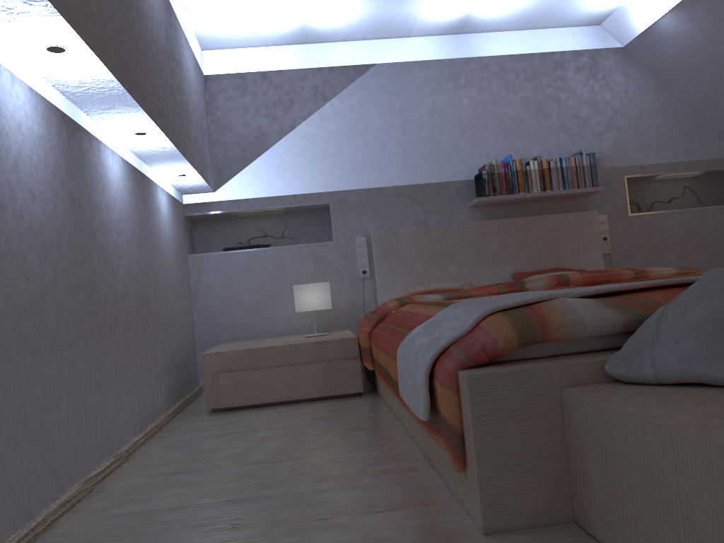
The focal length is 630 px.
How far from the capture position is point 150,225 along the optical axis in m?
3.34

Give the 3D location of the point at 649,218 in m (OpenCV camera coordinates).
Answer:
(2.13, -0.39, 4.65)

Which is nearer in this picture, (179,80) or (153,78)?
(153,78)

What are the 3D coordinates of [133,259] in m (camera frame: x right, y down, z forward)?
(-1.07, -0.05, 2.96)

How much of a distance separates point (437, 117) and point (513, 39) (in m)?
0.82

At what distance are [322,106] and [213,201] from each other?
1.03m

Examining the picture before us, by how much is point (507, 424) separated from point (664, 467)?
426mm

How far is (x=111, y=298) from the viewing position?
256 centimetres

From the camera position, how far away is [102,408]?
2.33 m

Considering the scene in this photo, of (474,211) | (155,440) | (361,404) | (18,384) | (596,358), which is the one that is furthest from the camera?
(474,211)

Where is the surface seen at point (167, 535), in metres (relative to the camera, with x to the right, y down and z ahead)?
(-0.49, 0.67, 1.60)

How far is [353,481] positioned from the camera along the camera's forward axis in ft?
6.23

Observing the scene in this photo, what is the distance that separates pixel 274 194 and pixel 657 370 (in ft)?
11.2

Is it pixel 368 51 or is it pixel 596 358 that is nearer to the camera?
pixel 596 358

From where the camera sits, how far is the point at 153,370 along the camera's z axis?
3120 millimetres

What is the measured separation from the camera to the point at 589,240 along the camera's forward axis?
4.50 metres

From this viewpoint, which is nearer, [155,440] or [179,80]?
[155,440]

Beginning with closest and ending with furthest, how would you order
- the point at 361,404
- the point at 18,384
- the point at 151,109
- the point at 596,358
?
the point at 596,358 → the point at 18,384 → the point at 151,109 → the point at 361,404

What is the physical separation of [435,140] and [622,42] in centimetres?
160

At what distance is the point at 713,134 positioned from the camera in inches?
186

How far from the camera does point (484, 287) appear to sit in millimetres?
3558

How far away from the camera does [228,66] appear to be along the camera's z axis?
4.43 m

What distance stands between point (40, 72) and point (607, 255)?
3.88 m
